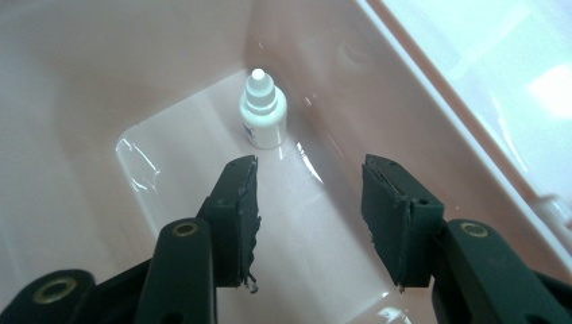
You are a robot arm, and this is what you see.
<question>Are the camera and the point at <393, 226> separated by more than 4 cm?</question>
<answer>yes</answer>
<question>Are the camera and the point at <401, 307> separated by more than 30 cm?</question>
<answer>no</answer>
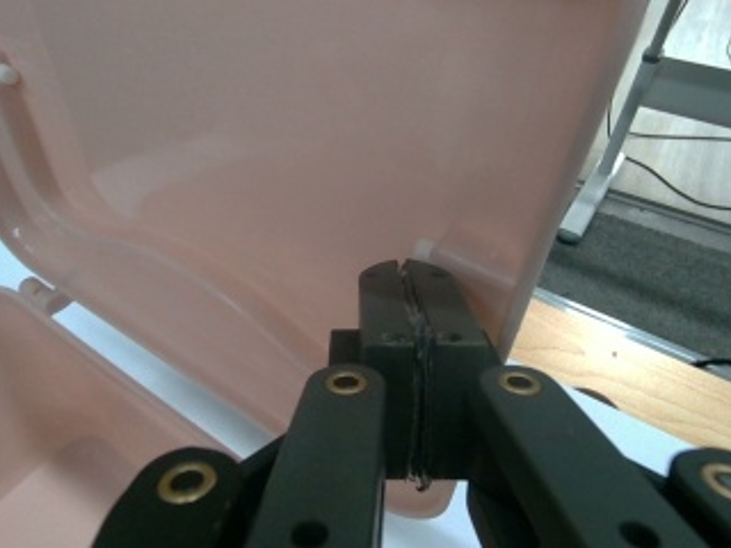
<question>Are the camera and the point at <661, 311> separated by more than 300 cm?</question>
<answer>no</answer>
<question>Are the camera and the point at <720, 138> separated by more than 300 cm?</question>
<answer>no</answer>
